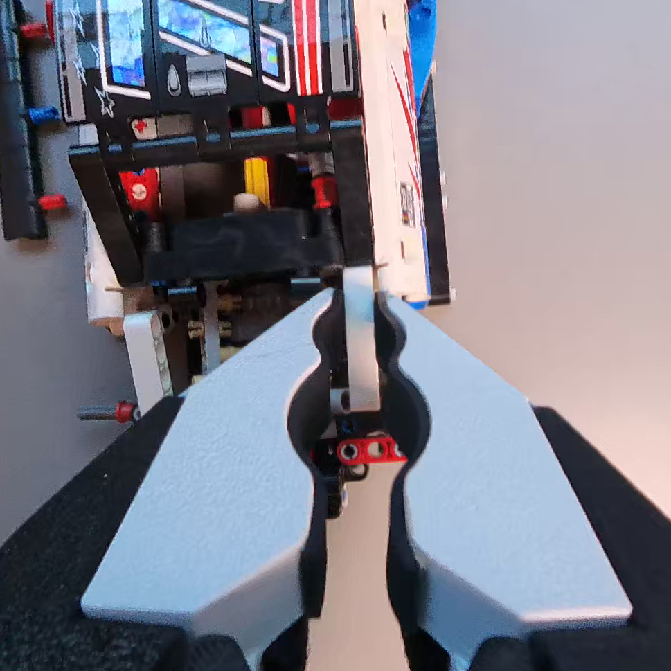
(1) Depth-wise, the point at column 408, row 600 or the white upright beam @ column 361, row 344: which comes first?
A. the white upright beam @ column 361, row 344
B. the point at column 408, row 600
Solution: B
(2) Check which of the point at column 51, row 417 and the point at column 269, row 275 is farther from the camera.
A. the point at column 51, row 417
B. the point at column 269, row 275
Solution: A
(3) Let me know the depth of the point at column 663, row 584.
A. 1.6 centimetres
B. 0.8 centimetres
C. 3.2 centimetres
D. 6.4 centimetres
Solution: D
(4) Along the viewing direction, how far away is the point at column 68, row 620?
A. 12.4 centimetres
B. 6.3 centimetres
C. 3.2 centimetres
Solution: B
